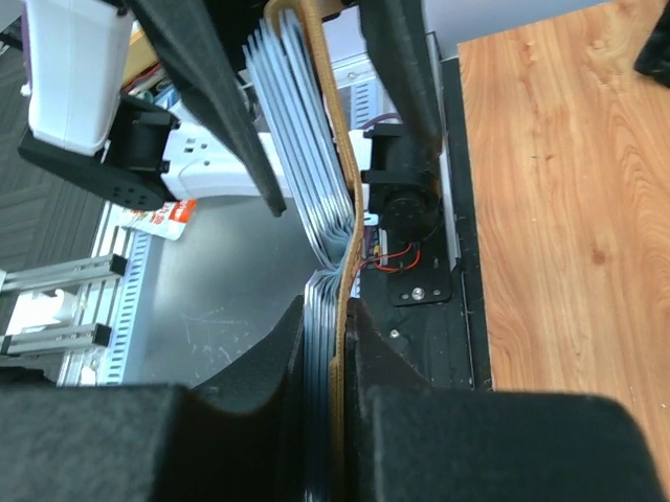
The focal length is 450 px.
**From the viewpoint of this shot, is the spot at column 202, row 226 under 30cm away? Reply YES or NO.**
NO.

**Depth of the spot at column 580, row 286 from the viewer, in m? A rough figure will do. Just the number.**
0.43

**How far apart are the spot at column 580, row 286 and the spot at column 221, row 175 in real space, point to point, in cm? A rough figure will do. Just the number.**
36

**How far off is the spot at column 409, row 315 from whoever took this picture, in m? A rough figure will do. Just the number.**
0.49

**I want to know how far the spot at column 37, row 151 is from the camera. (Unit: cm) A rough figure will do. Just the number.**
37

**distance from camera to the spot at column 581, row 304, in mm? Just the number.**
427

